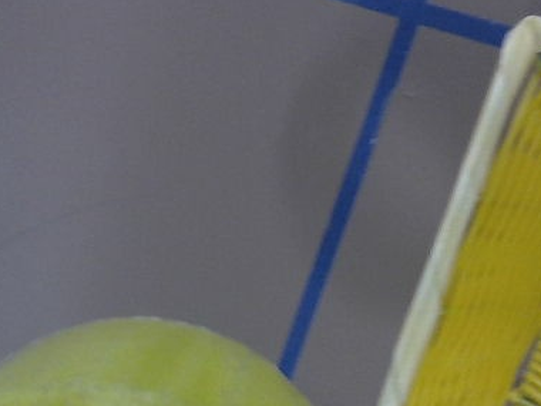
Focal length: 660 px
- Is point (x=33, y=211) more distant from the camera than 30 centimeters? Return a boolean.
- true
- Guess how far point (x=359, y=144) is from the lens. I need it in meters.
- roughly 0.333 meters
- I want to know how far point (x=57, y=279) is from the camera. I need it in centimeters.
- roughly 45.0 centimeters
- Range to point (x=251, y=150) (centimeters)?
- roughly 36.5 centimeters
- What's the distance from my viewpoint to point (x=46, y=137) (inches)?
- roughly 17.7 inches
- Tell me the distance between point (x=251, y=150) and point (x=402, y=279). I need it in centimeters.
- roughly 10.9 centimeters
